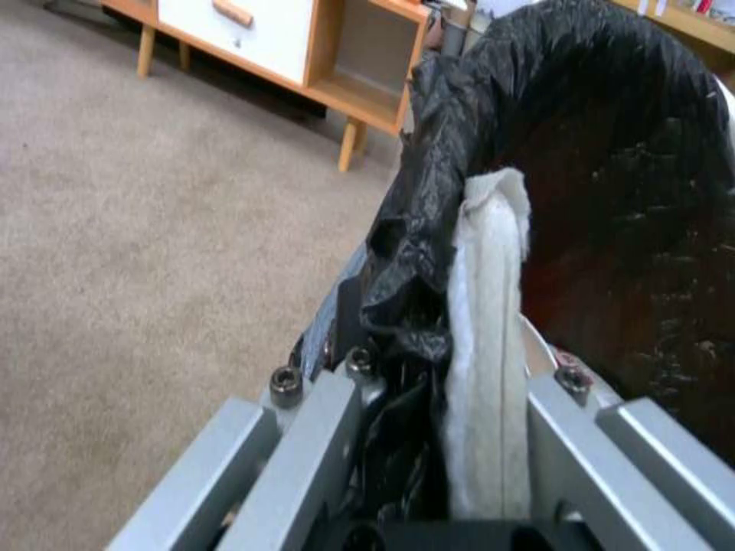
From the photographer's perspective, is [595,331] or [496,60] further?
[595,331]

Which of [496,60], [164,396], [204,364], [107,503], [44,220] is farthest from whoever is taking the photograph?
[44,220]

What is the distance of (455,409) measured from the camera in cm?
8.2

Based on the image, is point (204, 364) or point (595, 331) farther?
point (204, 364)

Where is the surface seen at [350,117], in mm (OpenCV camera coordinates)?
(-51, -342, 1100)

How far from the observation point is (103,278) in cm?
61.8

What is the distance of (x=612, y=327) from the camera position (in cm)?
20.6

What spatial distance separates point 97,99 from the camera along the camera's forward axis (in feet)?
3.271

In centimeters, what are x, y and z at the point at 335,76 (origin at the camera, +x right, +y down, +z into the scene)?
(-10.6, -49.2, 124.9)

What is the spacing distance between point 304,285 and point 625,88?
0.651 meters

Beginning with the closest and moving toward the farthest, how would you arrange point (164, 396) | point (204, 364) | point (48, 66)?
point (164, 396), point (204, 364), point (48, 66)

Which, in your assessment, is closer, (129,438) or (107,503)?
(107,503)

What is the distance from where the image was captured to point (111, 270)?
63.4cm

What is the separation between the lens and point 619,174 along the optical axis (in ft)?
0.577

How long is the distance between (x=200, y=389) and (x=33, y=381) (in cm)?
20.0

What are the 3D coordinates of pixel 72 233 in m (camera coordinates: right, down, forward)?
(-0.525, -0.052, 0.662)

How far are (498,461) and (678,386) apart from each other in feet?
0.561

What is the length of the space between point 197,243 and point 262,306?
181 mm

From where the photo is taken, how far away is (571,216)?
0.189m

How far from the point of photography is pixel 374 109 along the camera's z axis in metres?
1.105

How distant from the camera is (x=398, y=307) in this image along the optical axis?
3.70 inches

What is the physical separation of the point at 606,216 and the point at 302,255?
68.2 centimetres

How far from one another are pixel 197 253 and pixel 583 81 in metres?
0.712
